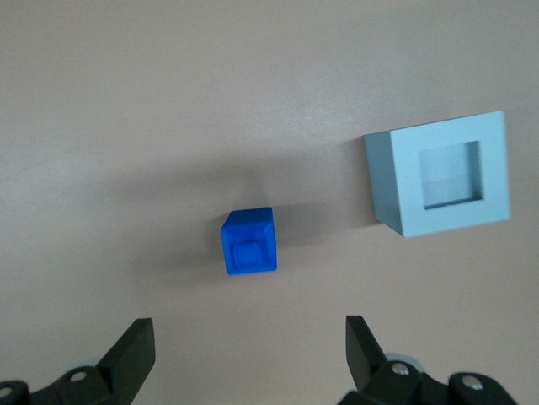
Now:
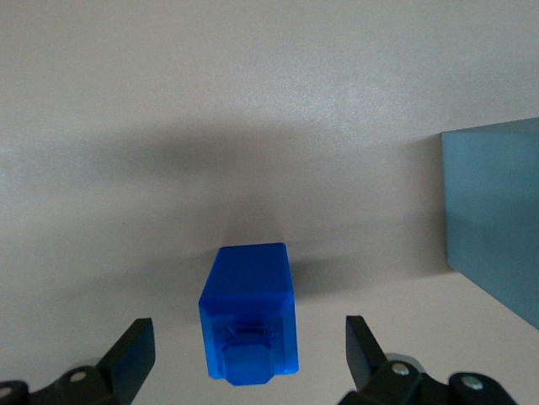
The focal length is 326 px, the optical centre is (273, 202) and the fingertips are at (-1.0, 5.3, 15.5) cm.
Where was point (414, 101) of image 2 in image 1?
[346, 117]
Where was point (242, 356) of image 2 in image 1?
[244, 250]
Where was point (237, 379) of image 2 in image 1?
[242, 263]
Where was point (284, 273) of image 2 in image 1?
[269, 217]
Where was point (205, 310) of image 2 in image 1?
[223, 232]
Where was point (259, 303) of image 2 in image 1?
[253, 228]
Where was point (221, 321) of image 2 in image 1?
[233, 238]
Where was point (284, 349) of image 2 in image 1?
[268, 254]
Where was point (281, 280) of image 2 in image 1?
[266, 217]
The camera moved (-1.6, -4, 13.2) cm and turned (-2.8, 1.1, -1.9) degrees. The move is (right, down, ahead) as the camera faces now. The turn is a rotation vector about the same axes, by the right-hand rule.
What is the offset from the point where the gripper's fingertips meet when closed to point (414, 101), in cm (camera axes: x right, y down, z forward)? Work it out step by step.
Same point in image 1: (346, 117)
Lens distortion: small
Corrected for the turn = (346, 117) rotated by (2.8, -1.1, 1.9) degrees = (343, 103)
Disparity in x = 343 − 414 = -71 px
Pixels from centre = 343 − 273 = 70 px
Depth = (focal length × move right − pixels from centre × move ahead) ÷ disparity = (326 × (-1.6) − 70 × 13.2) ÷ (-71) = (-521.6 − 924) ÷ (-71) = -1445.6 ÷ (-71) = 20.4 cm
Right of the camera = (x − centre x) × depth ÷ focal length = (414 − 273) × 20.4 ÷ 326 = 8.8 cm
Down from the camera = (y − centre y) × depth ÷ focal length = (101 − 202) × 20.4 ÷ 326 = -6.3 cm
Offset = (right, down, depth) − fingertips = (8.8, -6.3, 20.4) − (-1.0, 5.3, 15.5) = (9.8, -11.6, 4.9) cm
Between the fingers? no
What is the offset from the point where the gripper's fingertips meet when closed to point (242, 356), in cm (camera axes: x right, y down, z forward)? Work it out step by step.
Same point in image 1: (244, 250)
Lens distortion: small
Corrected for the turn = (244, 250) rotated by (2.8, -1.1, 1.9) degrees = (237, 233)
Disparity in y = 233 − 356 = -123 px
Pixels from centre = 233 − 202 = 31 px
Depth = (focal length × move down − pixels from centre × move ahead) ÷ disparity = (326 × (-4) − 31 × 13.2) ÷ (-123) = (-1304 − 409.2) ÷ (-123) = -1713.2 ÷ (-123) = 13.9 cm
Right of the camera = (x − centre x) × depth ÷ focal length = (242 − 273) × 13.9 ÷ 326 = -1.3 cm
Down from the camera = (y − centre y) × depth ÷ focal length = (356 − 202) × 13.9 ÷ 326 = 6.6 cm
Offset = (right, down, depth) − fingertips = (-1.3, 6.6, 13.9) − (-1.0, 5.3, 15.5) = (-0.3, 1.3, -1.6) cm
Between the fingers? maybe
